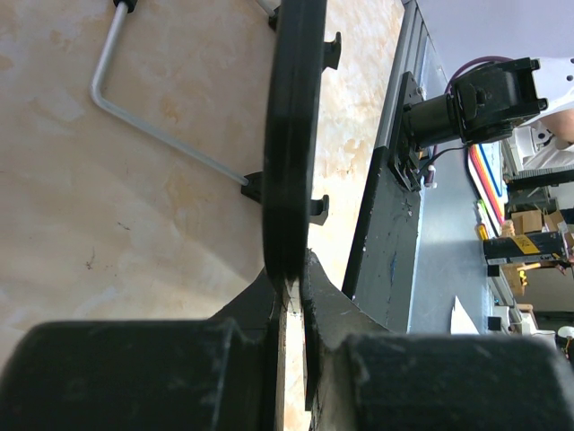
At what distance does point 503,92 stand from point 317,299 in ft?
1.306

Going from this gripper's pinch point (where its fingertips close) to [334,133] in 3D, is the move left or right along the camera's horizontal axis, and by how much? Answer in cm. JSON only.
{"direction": "right", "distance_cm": 4.1}

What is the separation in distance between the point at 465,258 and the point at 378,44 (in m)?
0.413

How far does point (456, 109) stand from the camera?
41.4 centimetres

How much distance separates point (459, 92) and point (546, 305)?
2.419 meters

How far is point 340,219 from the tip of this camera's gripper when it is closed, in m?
0.186

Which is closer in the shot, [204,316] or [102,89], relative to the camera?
[102,89]

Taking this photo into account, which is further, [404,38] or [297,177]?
[404,38]

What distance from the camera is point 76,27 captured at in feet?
0.553

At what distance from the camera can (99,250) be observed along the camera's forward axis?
161 mm

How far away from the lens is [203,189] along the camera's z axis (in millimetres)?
212

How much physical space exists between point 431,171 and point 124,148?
46.9 centimetres

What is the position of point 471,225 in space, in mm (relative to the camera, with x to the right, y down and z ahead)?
(370, 20, 717)

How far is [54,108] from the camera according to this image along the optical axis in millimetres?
156

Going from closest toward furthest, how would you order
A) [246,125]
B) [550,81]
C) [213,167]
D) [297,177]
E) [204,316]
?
[297,177]
[204,316]
[213,167]
[246,125]
[550,81]

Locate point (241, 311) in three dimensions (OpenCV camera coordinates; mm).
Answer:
(-12, 23, 86)

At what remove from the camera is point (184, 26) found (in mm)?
220

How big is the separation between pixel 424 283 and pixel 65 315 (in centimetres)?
42.0

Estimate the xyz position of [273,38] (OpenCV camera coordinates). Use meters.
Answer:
(-0.015, -0.148, 0.290)

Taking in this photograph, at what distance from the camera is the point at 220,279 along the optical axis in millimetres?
213

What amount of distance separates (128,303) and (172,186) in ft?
0.217

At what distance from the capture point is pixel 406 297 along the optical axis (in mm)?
411

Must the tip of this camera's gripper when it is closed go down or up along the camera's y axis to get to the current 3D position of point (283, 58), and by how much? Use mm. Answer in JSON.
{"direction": "up", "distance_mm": 47}

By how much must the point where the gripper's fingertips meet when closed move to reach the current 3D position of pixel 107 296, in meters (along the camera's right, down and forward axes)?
(-0.087, 0.018, 0.012)

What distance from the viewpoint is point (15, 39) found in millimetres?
148

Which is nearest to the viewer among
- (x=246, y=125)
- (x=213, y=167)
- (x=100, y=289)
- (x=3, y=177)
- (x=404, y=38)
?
(x=3, y=177)
